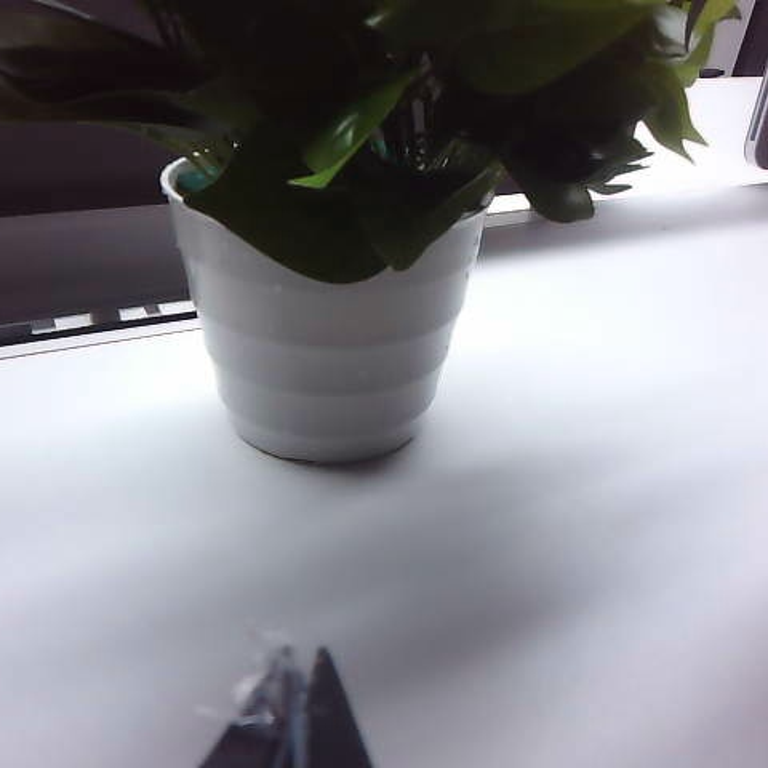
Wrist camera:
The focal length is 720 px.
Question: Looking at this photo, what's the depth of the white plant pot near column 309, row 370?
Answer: I'd say 0.340 m.

